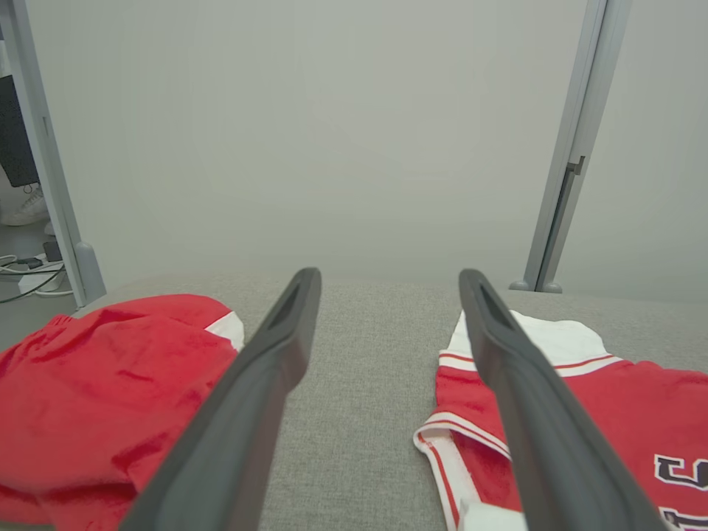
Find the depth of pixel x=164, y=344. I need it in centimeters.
about 28.8 cm
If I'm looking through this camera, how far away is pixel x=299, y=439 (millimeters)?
about 245 mm
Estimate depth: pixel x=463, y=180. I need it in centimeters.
about 65.1 cm
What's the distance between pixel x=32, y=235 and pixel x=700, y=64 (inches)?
about 81.6 in
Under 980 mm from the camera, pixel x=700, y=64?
yes
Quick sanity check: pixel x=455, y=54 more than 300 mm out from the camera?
yes
